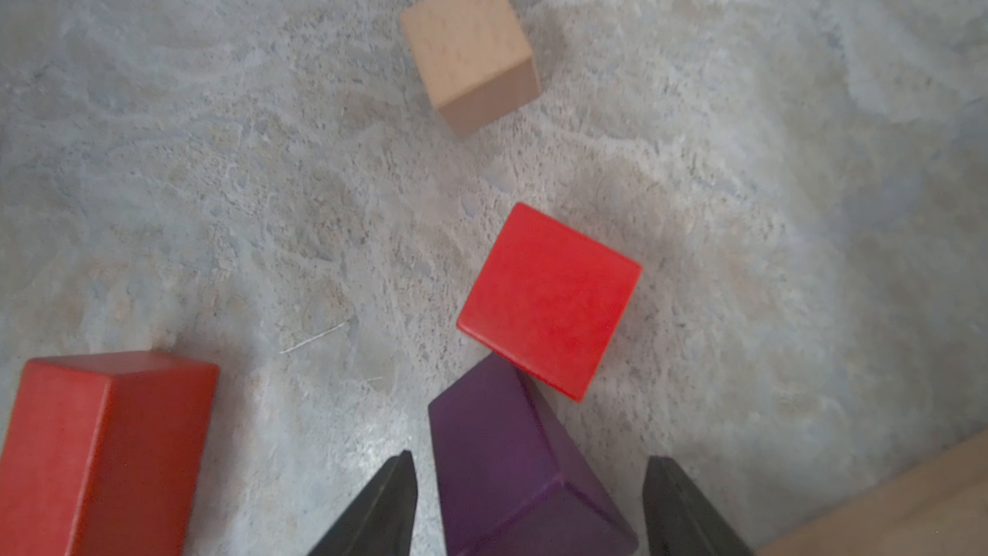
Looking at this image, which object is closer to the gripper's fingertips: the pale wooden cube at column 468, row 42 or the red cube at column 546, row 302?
the red cube

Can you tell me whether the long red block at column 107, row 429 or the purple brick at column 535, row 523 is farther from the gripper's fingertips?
the long red block

